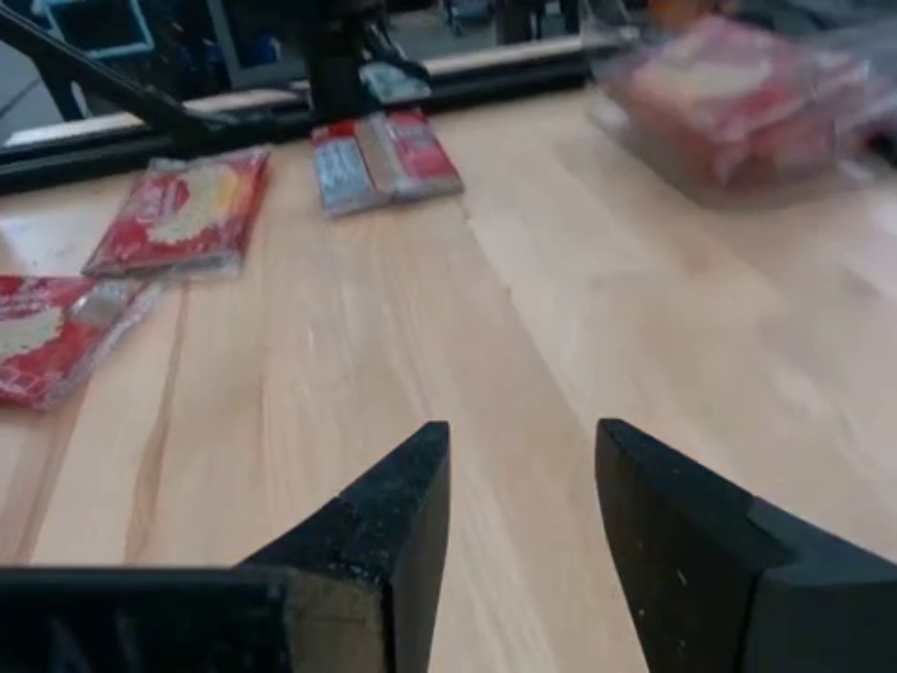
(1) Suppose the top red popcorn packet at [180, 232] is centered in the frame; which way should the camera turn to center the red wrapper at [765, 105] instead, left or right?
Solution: right
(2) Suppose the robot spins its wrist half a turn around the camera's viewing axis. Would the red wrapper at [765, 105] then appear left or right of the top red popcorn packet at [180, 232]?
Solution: left
